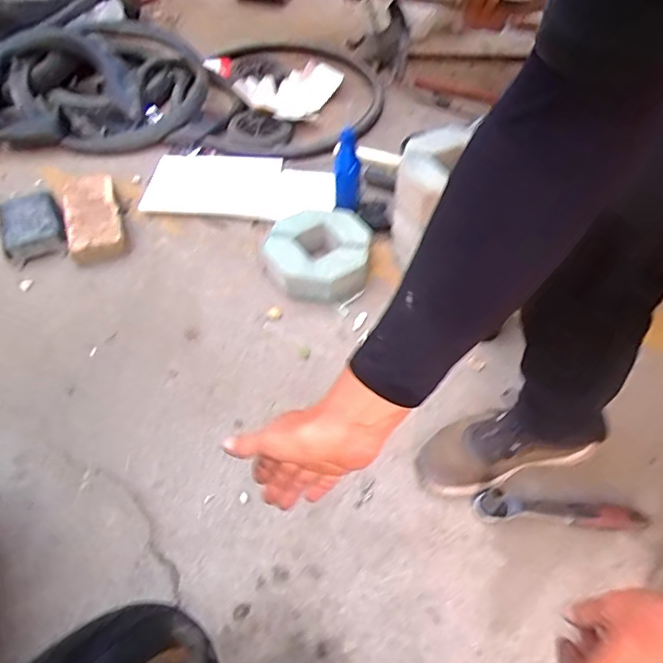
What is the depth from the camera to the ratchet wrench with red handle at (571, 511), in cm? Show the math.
Edge pixels: (472, 504), (645, 515)
Real span parallel to the image plane ≈ 24.8 cm
Span in pixels = √((645 - 472)² + (515 - 504)²) = 173 px
Focal length ≈ 490 px
Distance from the camera = focal length × real span / span in pixels = 490 × 24.8 / 173 = 70.2 cm
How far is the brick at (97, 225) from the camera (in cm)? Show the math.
Edge pixels: (84, 175), (100, 262)
Real span parallel to the image plane ≈ 18.6 cm
Span in pixels = √((100 - 84)² + (262 - 175)²) = 88 px
Distance from the camera = focal length × real span / span in pixels = 490 × 18.6 / 88 = 103.6 cm
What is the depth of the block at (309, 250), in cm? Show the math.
Edge pixels: (261, 256), (369, 256)
Real span parallel to the image plane ≈ 21.5 cm
Span in pixels = 369 - 261 = 108 px
Distance from the camera = focal length × real span / span in pixels = 490 × 21.5 / 108 = 97.5 cm
